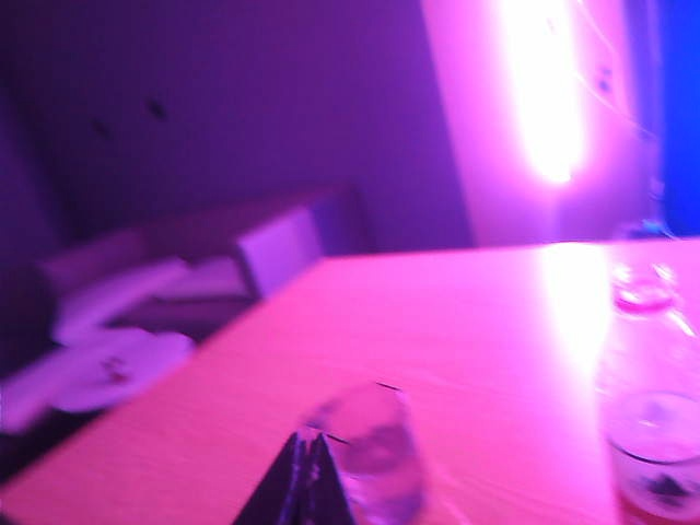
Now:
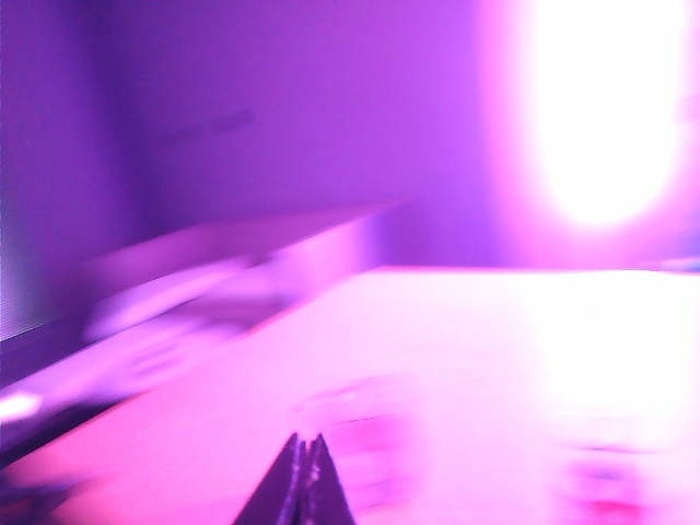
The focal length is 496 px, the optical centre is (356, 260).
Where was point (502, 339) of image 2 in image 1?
[470, 325]
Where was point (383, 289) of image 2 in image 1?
[338, 280]
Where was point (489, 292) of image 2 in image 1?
[449, 275]
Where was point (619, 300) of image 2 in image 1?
[581, 273]
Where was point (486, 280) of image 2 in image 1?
[444, 262]
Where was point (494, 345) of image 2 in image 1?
[463, 331]
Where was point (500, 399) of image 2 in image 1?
[478, 392]
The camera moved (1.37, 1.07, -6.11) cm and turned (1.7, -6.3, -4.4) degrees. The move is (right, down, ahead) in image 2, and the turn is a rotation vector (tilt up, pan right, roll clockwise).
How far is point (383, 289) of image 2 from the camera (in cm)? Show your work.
Match in image 1: (338, 280)
Lens distortion: small
Corrected for the turn = (338, 280) rotated by (-1.7, 6.3, 4.4) degrees = (391, 295)
Shift in x = 391 - 383 = 8 px, too small to triangulate
Depth: about 111.5 cm
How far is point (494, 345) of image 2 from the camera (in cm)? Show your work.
Match in image 1: (463, 331)
Lens distortion: small
Corrected for the turn = (463, 331) rotated by (-1.7, 6.3, 4.4) degrees = (516, 359)
Shift in x = 516 - 494 = 22 px
Pixels from centre = 516 - 356 = 160 px
Depth = (focal length * move right - pixels from centre * move ahead) / shift = (496 * 1.37 - 160 * (-6.11)) / 22 = (679.52 - (-977.6)) / 22 = 1657.12 / 22 = 75.3 cm
